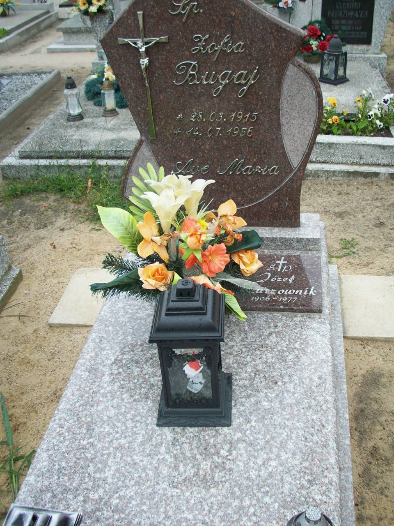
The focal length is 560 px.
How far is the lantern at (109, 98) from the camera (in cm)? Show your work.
Endpoints: (108, 80), (110, 117)
Actual span ≈ 23.8 cm
Span in pixels = sqrt((110 - 108)^2 + (117 - 80)^2) = 37 px
Distance from the camera = focal length * actual span / span in pixels = 560 * 23.8 / 37 = 360.2 cm
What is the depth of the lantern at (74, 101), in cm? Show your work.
Endpoints: (68, 76), (75, 121)
Actual span ≈ 29.0 cm
Span in pixels = sqrt((75 - 68)^2 + (121 - 76)^2) = 46 px
Distance from the camera = focal length * actual span / span in pixels = 560 * 29.0 / 46 = 353.0 cm
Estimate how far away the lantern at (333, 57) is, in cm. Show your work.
Endpoints: (338, 36), (332, 85)
Actual span ≈ 32.8 cm
Span in pixels = sqrt((338 - 332)^2 + (85 - 36)^2) = 49 px
Distance from the camera = focal length * actual span / span in pixels = 560 * 32.8 / 49 = 374.9 cm
